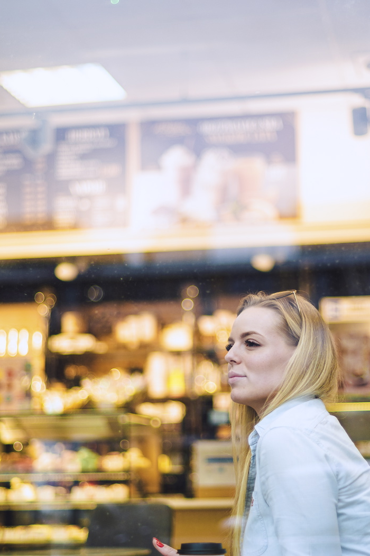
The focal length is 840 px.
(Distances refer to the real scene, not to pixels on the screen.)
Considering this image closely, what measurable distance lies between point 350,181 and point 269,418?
13.8ft

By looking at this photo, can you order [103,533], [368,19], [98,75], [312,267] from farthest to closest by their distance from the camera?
1. [312,267]
2. [98,75]
3. [368,19]
4. [103,533]

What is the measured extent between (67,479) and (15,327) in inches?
74.6

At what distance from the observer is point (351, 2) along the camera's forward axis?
398cm

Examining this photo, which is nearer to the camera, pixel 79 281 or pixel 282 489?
pixel 282 489

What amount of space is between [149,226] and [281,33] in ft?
6.18

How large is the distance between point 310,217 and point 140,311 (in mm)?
1791

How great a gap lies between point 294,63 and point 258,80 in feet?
1.09

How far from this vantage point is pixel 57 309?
685cm

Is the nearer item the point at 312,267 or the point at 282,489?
the point at 282,489

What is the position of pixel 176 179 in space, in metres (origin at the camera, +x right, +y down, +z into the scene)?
(-0.06, -0.67, 5.82)

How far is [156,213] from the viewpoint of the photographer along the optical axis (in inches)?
231

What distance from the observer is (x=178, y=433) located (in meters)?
6.43

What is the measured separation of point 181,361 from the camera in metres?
6.64

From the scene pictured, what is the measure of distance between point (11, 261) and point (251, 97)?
221 centimetres

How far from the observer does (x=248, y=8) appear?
4206mm

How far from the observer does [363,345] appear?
475cm

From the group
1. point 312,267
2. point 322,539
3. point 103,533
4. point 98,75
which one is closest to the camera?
point 322,539

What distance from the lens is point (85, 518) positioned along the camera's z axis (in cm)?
477

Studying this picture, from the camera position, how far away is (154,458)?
20.4ft

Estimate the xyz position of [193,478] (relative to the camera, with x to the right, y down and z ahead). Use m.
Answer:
(0.06, 1.44, 5.97)

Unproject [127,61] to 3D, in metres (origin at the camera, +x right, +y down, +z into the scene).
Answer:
(-0.33, -1.23, 4.82)

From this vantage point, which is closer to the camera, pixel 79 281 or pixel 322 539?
pixel 322 539
